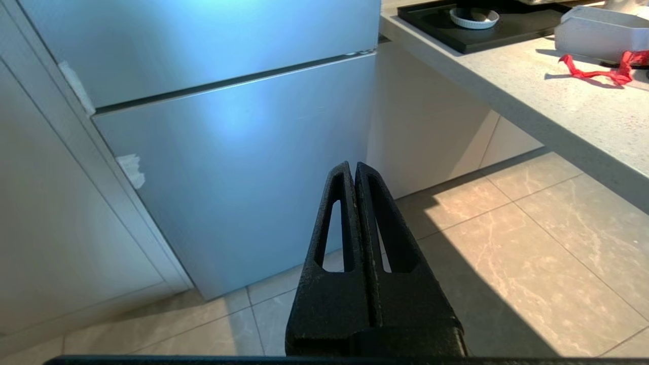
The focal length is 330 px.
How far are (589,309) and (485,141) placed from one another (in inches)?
26.77

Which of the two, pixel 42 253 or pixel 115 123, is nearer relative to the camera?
pixel 115 123

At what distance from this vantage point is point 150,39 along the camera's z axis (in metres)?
0.585

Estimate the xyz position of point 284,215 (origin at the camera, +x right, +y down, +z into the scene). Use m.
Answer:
(-0.130, 0.111, 1.028)

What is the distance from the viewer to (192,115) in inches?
27.71

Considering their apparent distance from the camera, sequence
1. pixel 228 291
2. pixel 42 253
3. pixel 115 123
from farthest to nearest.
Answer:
1. pixel 228 291
2. pixel 42 253
3. pixel 115 123

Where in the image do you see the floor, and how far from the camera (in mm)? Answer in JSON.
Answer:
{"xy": [506, 253], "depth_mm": 1280}

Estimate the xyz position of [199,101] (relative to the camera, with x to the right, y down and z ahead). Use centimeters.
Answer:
(-26.2, -15.9, 69.1)

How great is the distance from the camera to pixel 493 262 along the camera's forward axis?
1.252m

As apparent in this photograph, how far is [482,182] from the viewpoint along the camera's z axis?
1538 millimetres

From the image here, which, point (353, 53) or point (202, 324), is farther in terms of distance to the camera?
point (202, 324)

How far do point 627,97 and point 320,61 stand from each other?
0.554 metres

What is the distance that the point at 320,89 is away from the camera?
2.599ft

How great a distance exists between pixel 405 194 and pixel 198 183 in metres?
0.836

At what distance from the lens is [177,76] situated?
64.4cm

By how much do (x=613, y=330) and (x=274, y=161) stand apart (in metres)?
1.198

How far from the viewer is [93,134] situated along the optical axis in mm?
733

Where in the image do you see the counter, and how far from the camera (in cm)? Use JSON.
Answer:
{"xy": [557, 106], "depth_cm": 51.1}

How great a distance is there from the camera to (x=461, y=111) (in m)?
1.172
